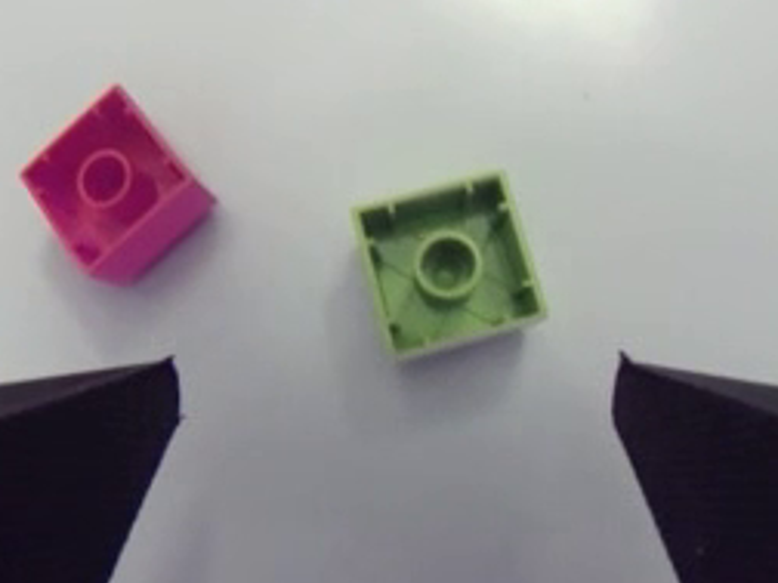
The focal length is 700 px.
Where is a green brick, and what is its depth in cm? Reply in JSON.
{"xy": [455, 282], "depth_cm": 14.1}
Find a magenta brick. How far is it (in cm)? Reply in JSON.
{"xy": [125, 198], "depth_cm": 14.3}
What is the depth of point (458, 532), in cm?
14.2
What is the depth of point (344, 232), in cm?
16.0
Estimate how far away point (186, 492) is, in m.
0.15
